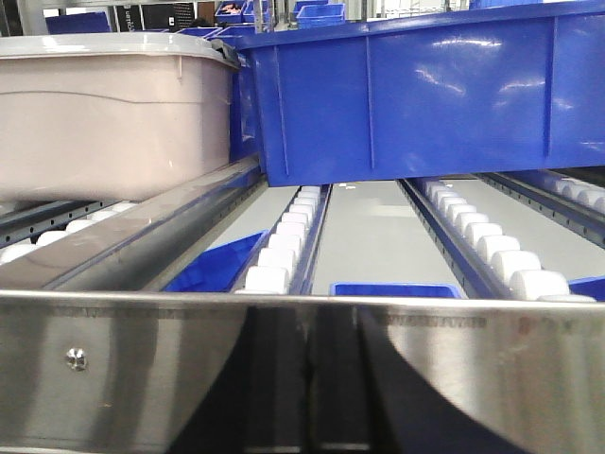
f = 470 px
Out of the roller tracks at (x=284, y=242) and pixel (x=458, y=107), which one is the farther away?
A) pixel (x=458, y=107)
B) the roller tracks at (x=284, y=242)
A
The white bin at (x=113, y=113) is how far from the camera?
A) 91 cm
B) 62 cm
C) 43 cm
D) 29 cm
C
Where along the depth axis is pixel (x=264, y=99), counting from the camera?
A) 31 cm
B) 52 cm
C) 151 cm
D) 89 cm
B
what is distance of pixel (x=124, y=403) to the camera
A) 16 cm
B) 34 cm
A
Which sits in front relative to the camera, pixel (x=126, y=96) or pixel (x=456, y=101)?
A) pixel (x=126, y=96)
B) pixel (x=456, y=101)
A
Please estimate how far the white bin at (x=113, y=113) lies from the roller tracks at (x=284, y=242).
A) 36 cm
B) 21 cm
B
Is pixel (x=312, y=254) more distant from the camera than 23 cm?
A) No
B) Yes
B
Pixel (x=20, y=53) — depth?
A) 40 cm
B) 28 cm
A
